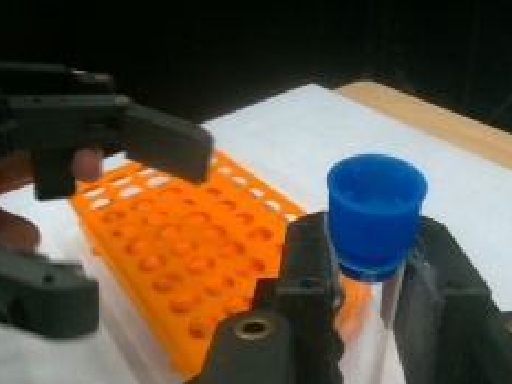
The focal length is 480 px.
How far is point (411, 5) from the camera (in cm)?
145.0
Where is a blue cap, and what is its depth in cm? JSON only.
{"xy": [376, 182], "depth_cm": 7.6}
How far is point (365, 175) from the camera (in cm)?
7.6
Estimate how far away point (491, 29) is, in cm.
137.9
